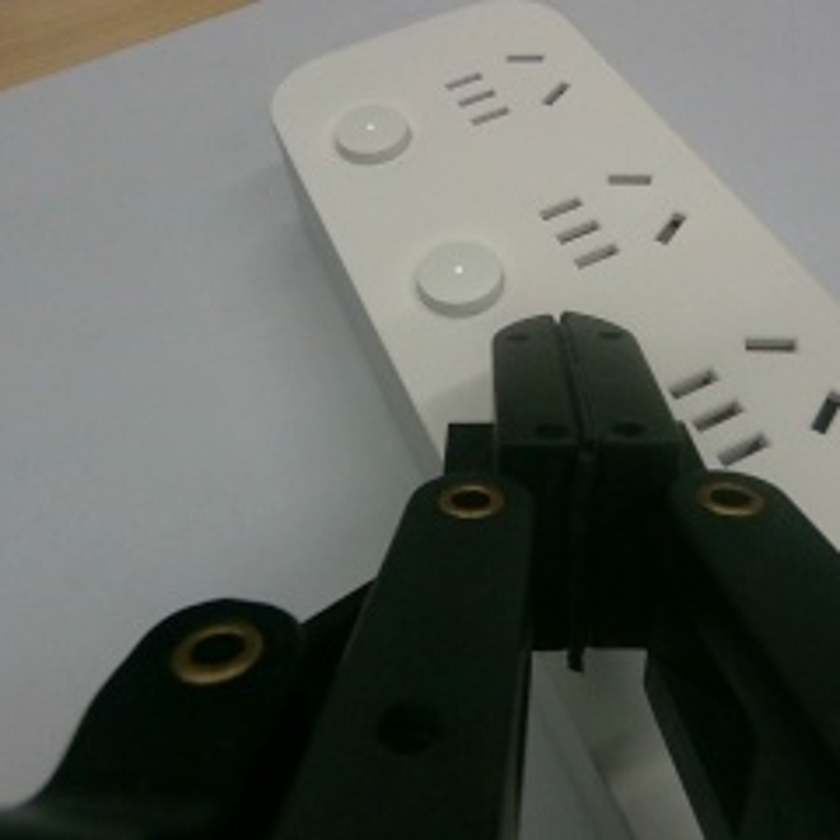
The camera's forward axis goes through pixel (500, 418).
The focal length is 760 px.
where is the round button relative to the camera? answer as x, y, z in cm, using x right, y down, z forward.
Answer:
-0.7, -2.4, 12.7
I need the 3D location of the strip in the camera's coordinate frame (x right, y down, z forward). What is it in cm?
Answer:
4.5, 0.2, 10.8
